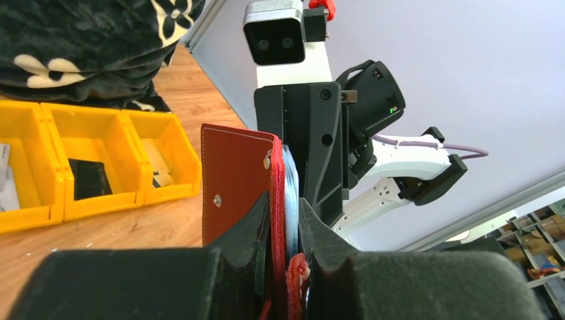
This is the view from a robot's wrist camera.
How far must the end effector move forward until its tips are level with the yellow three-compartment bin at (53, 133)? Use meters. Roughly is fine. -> approximately 0.21 meters
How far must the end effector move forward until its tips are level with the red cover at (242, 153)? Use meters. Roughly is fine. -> approximately 0.03 meters
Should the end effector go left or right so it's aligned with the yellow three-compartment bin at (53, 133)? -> left
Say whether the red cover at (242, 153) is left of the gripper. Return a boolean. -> true
